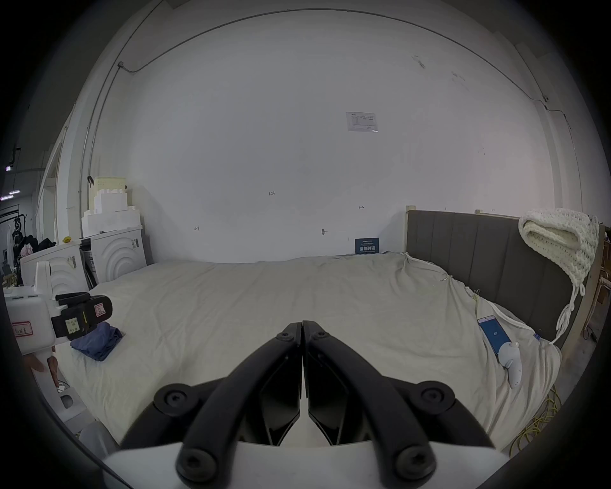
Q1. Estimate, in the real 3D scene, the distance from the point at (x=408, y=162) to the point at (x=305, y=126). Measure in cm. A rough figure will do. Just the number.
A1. 78

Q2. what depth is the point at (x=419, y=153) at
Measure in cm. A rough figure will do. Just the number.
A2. 108

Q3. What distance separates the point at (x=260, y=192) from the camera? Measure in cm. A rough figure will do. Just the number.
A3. 120

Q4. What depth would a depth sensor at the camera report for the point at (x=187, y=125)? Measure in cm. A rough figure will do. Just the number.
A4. 110

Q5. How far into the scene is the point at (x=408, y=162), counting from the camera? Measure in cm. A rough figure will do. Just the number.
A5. 110

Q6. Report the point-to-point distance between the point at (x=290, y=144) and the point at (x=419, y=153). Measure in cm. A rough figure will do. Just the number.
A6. 97

